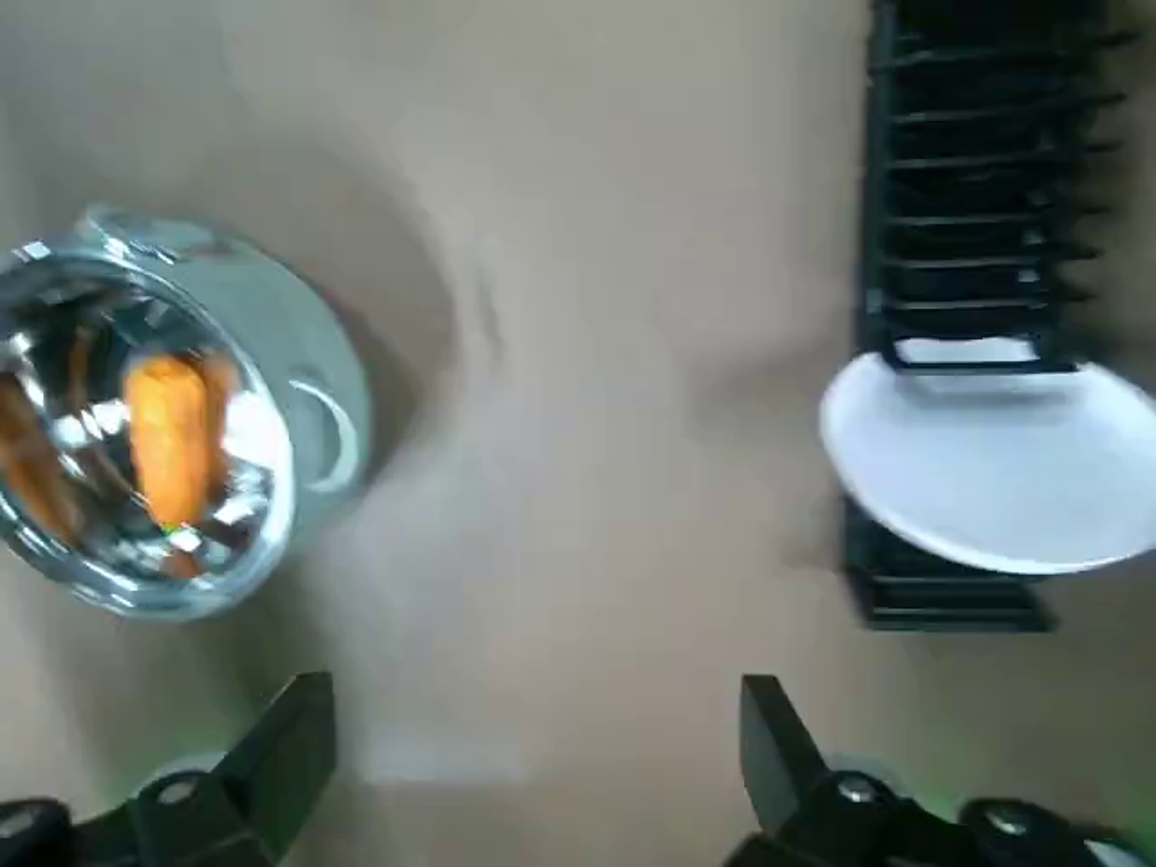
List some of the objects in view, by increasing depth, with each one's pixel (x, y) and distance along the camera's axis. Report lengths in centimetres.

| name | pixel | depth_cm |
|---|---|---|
| white plate | [1050, 474] | 39.4 |
| black dish rack | [981, 141] | 40.6 |
| metal pot | [78, 307] | 47.1 |

